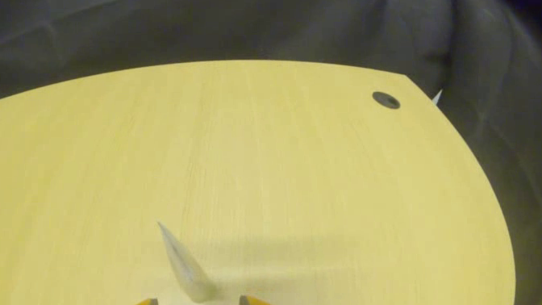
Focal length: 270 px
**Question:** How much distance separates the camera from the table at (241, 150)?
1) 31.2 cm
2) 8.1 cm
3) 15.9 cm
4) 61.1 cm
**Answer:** 1)

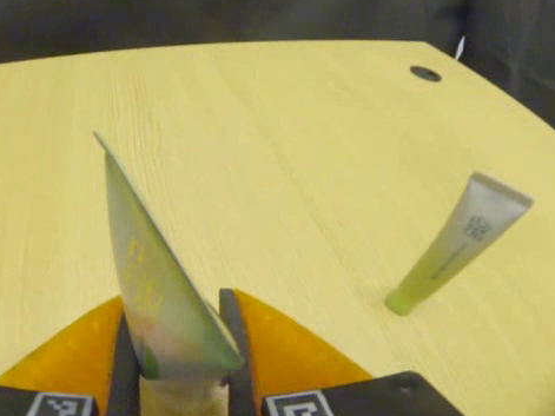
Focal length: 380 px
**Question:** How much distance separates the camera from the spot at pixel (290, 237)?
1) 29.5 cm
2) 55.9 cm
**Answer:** 1)

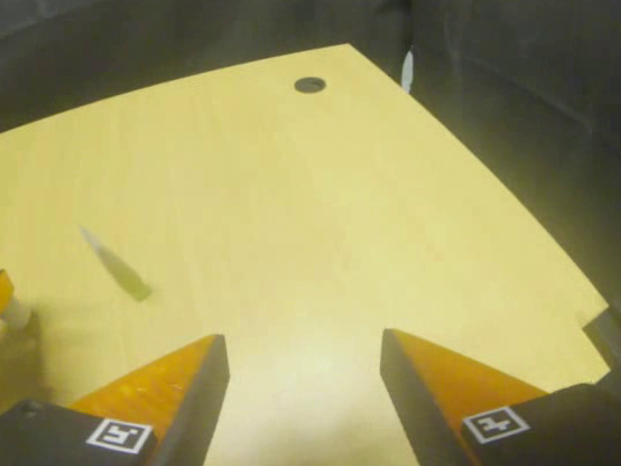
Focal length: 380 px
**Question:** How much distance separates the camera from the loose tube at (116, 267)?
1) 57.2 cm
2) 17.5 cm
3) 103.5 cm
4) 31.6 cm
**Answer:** 4)

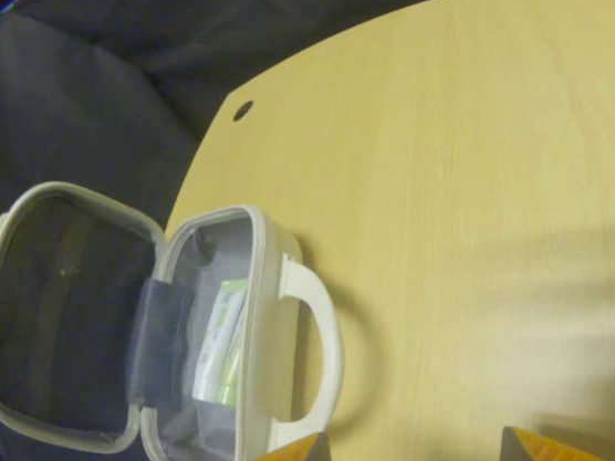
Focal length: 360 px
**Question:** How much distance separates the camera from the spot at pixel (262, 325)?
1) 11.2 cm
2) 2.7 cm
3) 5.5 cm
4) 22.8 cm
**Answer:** 4)

